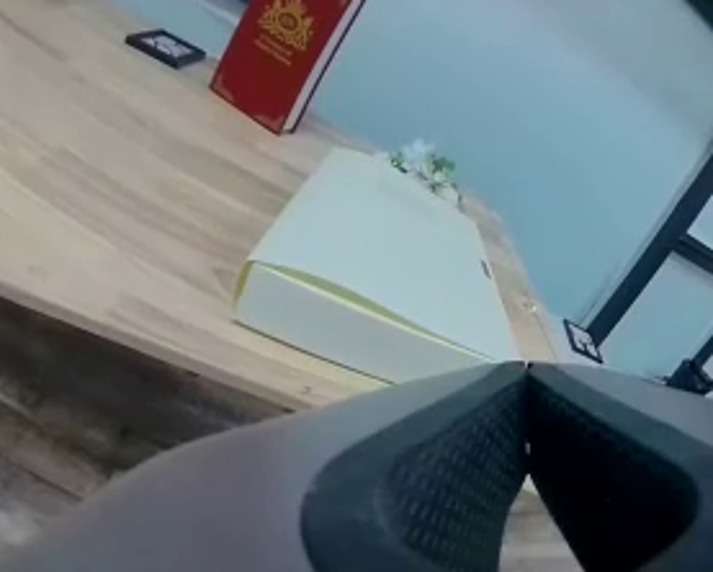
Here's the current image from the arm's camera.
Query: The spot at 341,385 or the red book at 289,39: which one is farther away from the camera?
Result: red book at 289,39
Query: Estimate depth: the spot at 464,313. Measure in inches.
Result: 13.9
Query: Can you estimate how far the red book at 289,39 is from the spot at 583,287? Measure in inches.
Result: 59.7
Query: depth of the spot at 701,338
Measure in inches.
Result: 66.3
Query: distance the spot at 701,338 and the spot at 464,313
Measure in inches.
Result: 88.9
